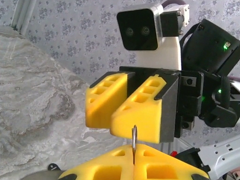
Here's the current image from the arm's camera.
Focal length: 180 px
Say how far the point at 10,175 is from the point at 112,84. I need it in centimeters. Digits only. 29.1
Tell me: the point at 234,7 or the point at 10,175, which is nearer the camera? point at 10,175
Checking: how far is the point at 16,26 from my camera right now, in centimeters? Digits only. 77.5
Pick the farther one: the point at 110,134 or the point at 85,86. point at 85,86
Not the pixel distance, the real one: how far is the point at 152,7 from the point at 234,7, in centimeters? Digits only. 54.3
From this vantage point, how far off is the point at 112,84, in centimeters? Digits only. 16.8
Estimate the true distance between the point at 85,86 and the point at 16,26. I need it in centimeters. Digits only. 40.9
